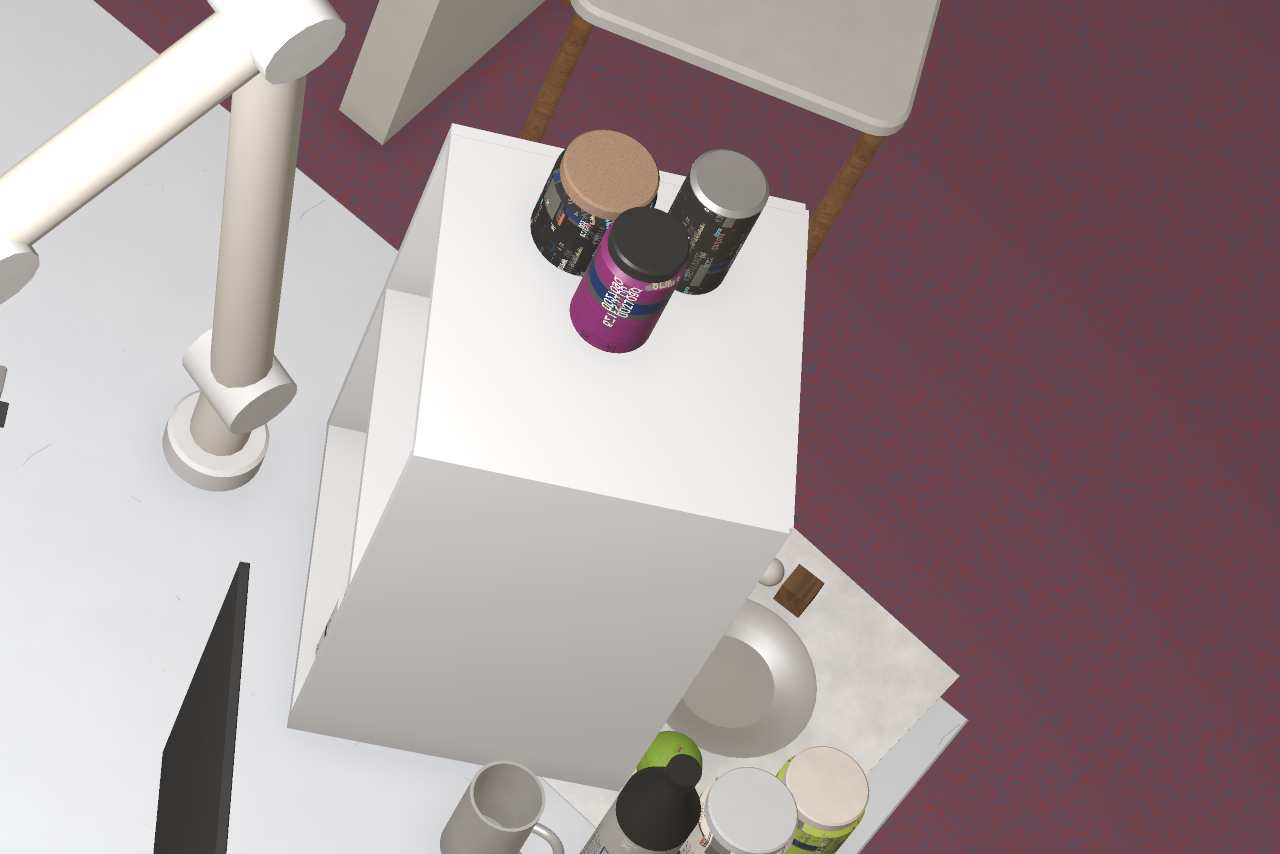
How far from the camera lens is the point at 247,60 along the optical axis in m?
2.65

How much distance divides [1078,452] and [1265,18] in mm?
873

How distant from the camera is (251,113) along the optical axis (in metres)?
2.75

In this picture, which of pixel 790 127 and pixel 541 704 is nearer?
pixel 541 704

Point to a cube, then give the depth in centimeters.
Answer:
[798,590], 338.8 centimeters

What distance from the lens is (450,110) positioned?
15.673 feet

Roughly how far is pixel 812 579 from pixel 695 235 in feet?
1.99

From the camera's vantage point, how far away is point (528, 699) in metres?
3.12

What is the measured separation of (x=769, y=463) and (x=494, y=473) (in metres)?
0.23

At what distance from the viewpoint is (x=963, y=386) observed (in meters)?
4.79

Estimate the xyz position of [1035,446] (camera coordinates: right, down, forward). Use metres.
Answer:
(0.522, 0.026, 4.771)

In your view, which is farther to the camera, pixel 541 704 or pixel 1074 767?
pixel 1074 767

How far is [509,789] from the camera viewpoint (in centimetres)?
315.6

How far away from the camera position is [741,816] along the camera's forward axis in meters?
3.15

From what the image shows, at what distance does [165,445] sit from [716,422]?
2.078 ft

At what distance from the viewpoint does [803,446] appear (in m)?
4.66

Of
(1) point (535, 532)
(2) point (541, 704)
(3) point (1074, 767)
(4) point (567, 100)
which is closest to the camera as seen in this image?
(1) point (535, 532)

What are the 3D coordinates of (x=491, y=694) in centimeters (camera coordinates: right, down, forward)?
(-12.8, 23.1, 311.9)
